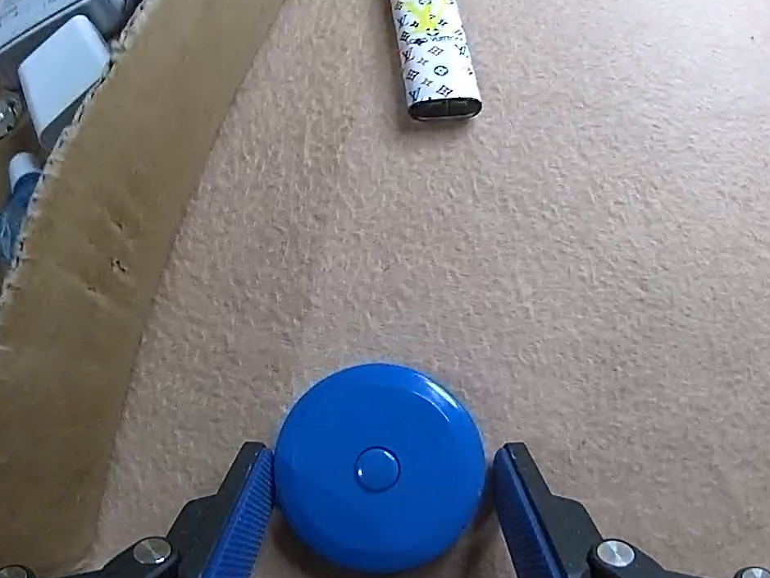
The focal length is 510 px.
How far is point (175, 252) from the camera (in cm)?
14.2
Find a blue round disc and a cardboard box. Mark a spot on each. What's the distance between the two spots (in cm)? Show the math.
Blue round disc: pixel (377, 456), depth ~ 10.8 cm
Cardboard box: pixel (58, 448), depth ~ 9.6 cm
Offset across the image ~ 7.3 cm
Depth offset = 10.8 - 9.6 = 1.2 cm
Distance = sqrt(offset across the image**2 + depth offset**2) = sqrt(7.3**2 + 1.2**2) = 7.4 cm
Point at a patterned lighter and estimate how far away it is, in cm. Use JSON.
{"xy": [441, 84], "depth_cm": 13.9}
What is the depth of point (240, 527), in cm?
9.0
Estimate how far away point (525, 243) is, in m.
0.137
